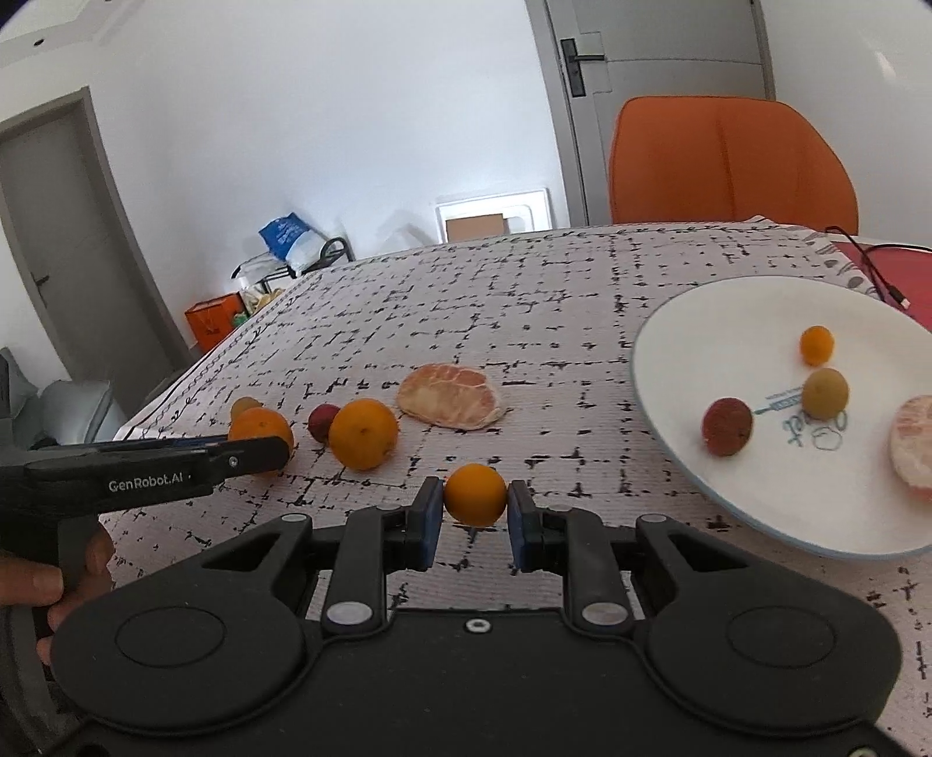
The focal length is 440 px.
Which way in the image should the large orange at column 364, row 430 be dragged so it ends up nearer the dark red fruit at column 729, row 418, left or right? right
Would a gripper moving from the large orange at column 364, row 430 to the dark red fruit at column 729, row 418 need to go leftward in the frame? no
